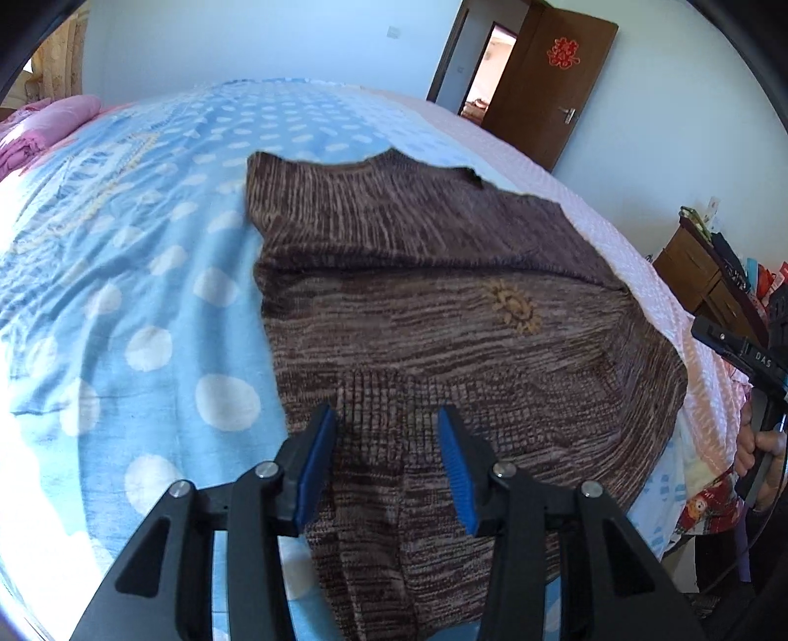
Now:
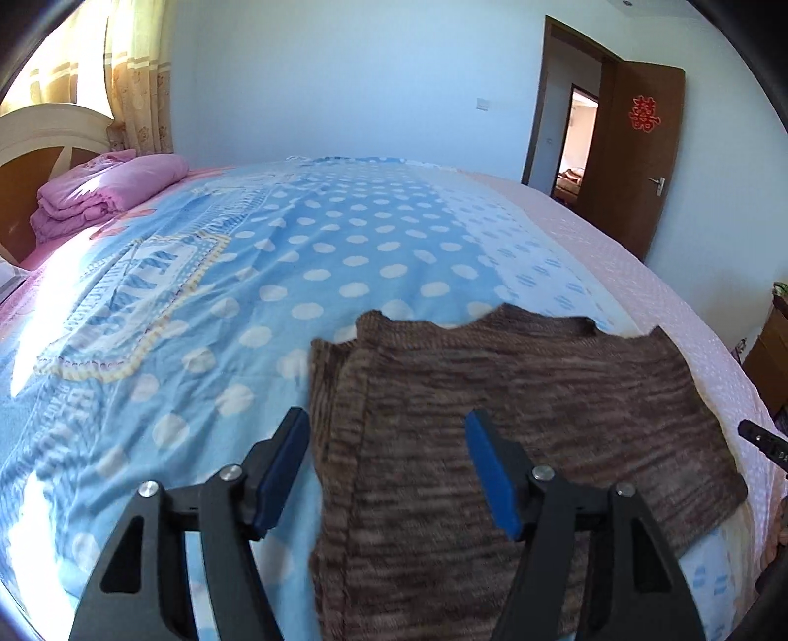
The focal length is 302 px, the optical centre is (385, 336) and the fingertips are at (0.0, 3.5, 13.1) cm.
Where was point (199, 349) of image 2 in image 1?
[148, 191]
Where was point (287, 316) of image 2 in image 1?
[219, 167]
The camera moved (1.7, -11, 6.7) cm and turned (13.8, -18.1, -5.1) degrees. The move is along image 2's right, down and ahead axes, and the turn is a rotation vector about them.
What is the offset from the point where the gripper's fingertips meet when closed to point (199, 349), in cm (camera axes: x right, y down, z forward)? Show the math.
Same point in image 1: (148, 191)
Lens distortion: too large to triangulate
Depth ≈ 22.9 cm
Right of the camera ≈ -16.4 cm
Down from the camera ≈ 1.1 cm
From the fingertips = (right, down, depth) - fingertips = (-16.4, 1.1, 22.9) - (0.0, 3.5, 13.1) = (-16.4, -2.4, 9.8) cm
Would closing now pinch that exact spot? no
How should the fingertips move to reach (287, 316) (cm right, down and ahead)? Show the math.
Same point in image 1: (219, 167)
Lens distortion: too large to triangulate
Depth ≈ 28.0 cm
Right of the camera ≈ -9.5 cm
Down from the camera ≈ -1.9 cm
From the fingertips = (right, down, depth) - fingertips = (-9.5, -1.9, 28.0) - (0.0, 3.5, 13.1) = (-9.5, -5.4, 14.9) cm
Would closing now pinch that exact spot? no
